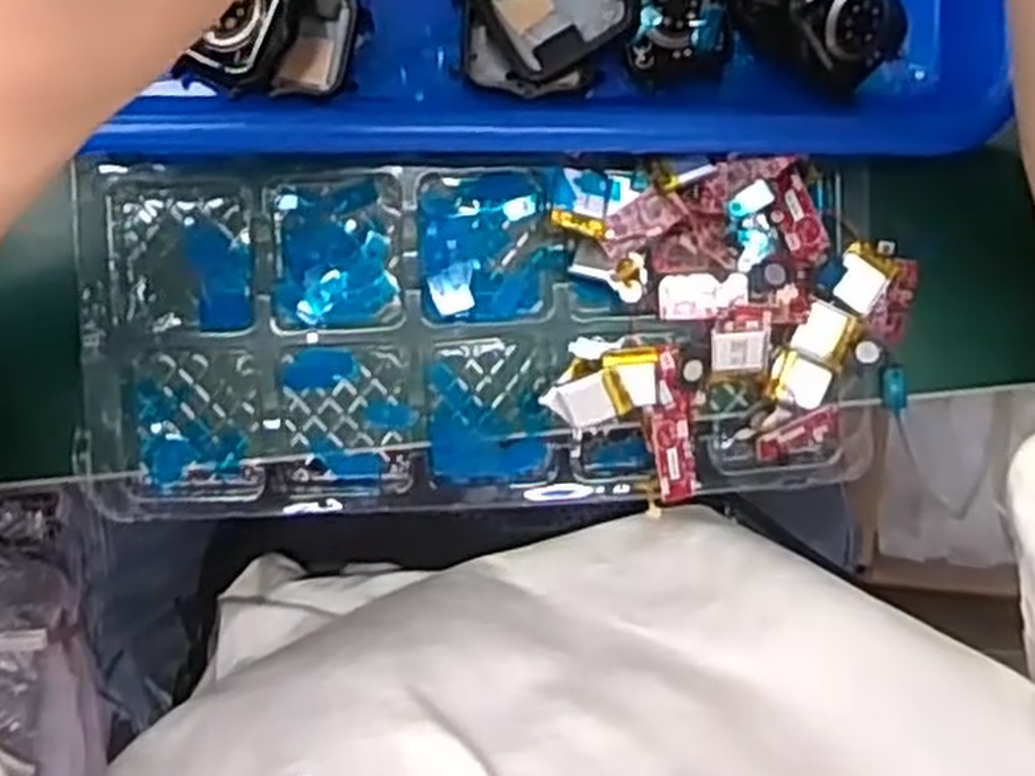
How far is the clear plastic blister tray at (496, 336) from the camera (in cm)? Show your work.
Edge pixels: (80, 336), (907, 330)
Physical span ≈ 27.6 cm
Apparent span = √((907 − 80)² + (336 − 330)²) = 827 px
Focal length ≈ 1030 px
Distance = focal length × physical span ÷ apparent span = 1030 × 27.6 ÷ 827 = 34.4 cm
